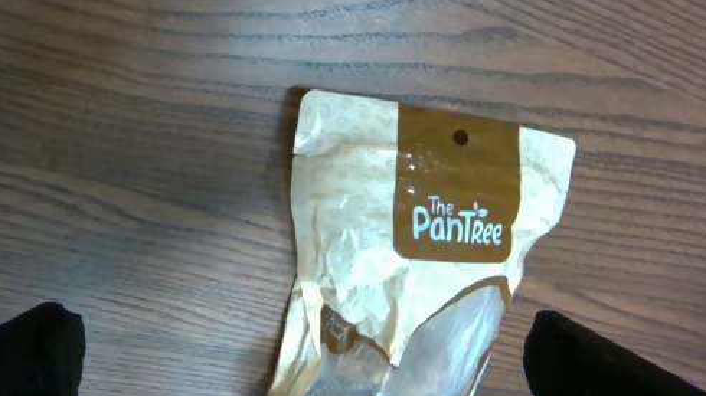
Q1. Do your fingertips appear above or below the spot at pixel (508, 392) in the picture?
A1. In the picture, the fingertips are above the spot at pixel (508, 392).

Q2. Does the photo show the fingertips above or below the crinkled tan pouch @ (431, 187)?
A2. In the photo, the fingertips are below the crinkled tan pouch @ (431, 187).

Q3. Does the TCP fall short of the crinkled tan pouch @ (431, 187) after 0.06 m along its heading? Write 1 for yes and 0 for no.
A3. 1

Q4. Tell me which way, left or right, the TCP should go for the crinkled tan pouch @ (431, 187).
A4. It's right for the crinkled tan pouch @ (431, 187).

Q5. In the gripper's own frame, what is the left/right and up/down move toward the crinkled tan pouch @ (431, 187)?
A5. Move the gripper 0.057 m to the right and 0.025 m down.

